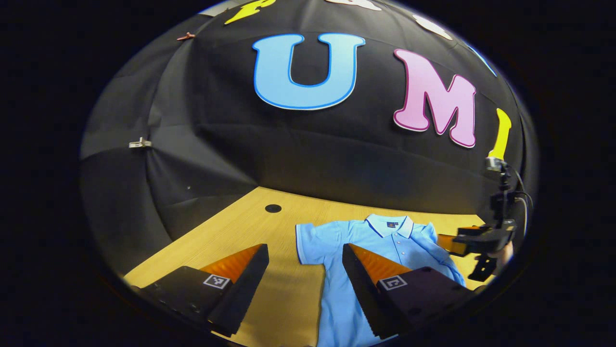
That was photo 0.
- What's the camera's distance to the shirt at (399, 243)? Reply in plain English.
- Roughly 13.1 in from the viewpoint.
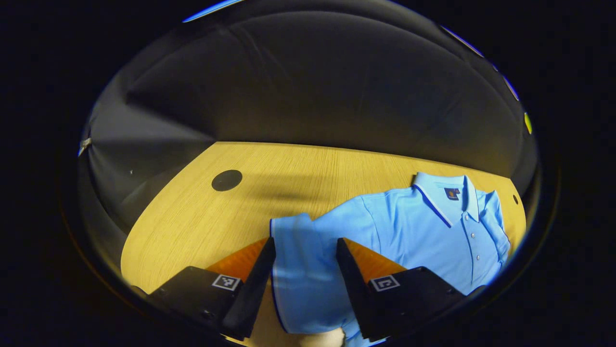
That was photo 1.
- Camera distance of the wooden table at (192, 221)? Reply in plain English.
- 6.2 in from the camera.
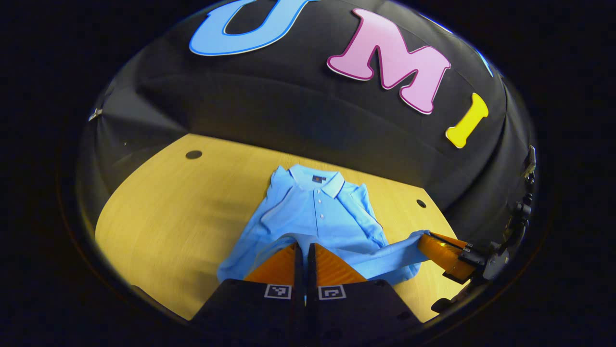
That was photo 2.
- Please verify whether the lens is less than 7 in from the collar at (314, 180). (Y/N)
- N.
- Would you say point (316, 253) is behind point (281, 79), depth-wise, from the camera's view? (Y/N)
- N.
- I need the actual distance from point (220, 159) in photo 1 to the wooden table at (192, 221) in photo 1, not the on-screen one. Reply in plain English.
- It comes to 5.7 in.
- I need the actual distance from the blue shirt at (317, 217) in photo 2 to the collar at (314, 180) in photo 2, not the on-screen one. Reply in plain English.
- It comes to 5.3 in.
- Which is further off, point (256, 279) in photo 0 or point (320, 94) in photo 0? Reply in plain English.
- Point (320, 94) in photo 0, it's more distant.
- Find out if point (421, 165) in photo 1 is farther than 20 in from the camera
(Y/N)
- N.
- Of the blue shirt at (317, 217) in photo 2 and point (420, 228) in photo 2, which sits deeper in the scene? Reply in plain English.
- Point (420, 228) in photo 2, I'd say.
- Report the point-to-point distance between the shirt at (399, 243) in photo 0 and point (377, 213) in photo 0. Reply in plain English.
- Somewhere around 6.6 in.
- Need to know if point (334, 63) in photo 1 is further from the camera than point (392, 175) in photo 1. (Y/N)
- N.
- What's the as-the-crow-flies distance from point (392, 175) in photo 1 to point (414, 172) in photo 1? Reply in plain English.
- Roughly 2.2 in.
